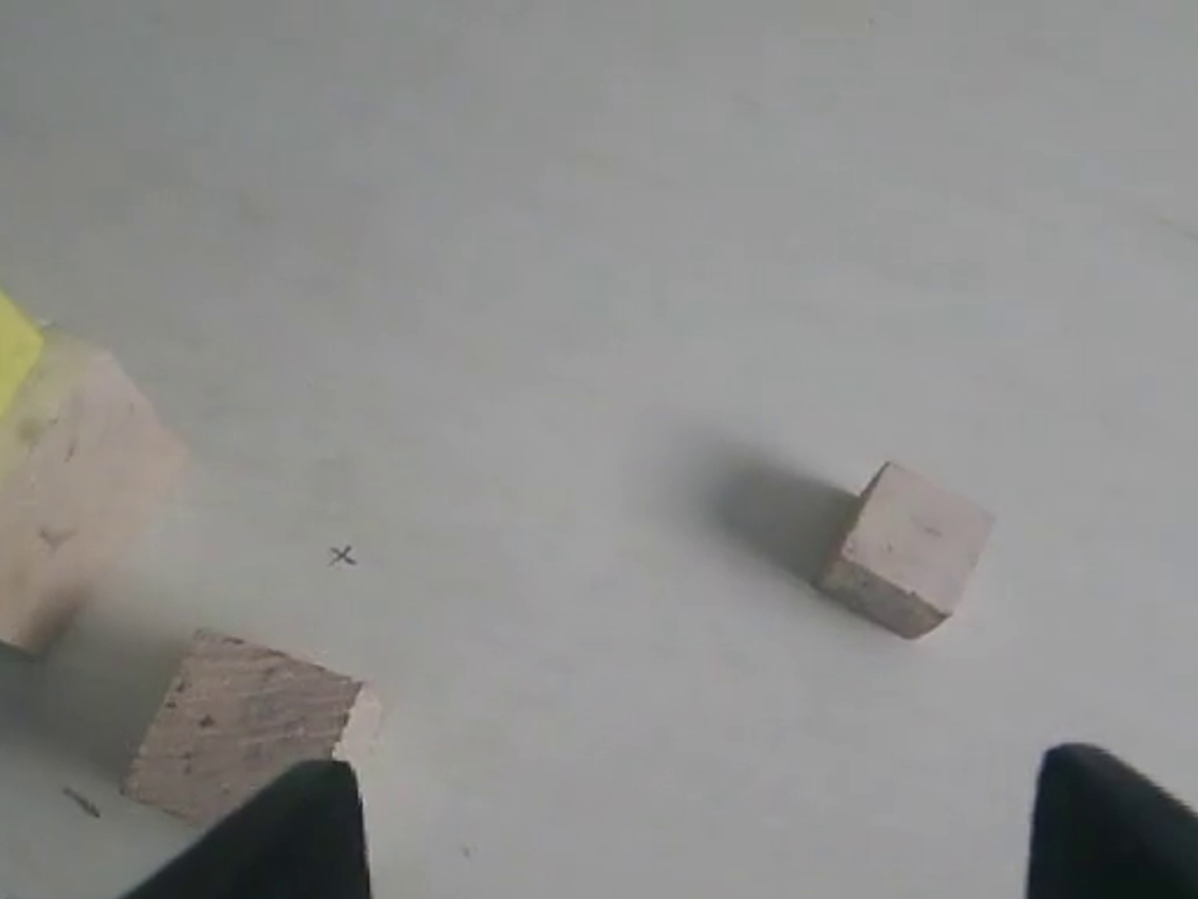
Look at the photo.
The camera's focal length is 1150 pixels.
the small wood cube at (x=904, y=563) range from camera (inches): 14.4
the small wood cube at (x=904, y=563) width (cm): 4.0
